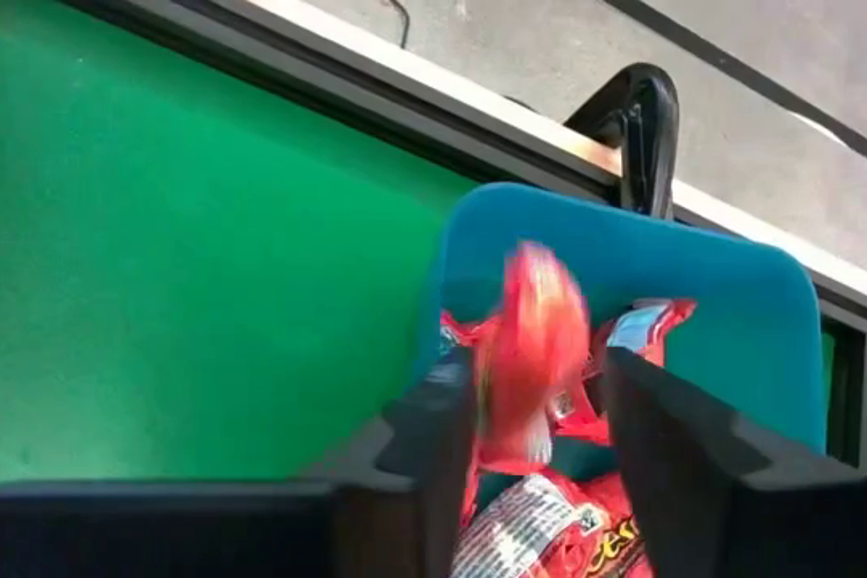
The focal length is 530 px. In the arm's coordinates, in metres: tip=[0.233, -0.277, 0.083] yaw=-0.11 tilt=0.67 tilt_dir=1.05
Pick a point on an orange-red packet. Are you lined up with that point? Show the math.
Orange-red packet: at (529, 368)
Where the gripper would land, going straight down: (532, 381)
Error right in the image ≈ -0.001 m
Error up in the image ≈ 0.003 m
Image right, in the arm's axes = (cos(yaw), sin(yaw)) = (cos(-0.11), sin(-0.11)) = (0.994, -0.110)
Image up, in the arm's axes = (-sin(yaw), cos(yaw)) = (0.110, 0.994)
Move = error right × image right + error up × image up = -0.001 × (0.994, -0.110) + 0.003 × (0.110, 0.994) = (-0.001, 0.003) m
Goal = tip + move = (0.233, -0.277) + (-0.001, 0.003) = (0.232, -0.274) m
Length of the move = √((-0.001)² + 0.003²) = 0.003 m
Lined up (within 0.02 m)? 0.003 < 0.02, so yes
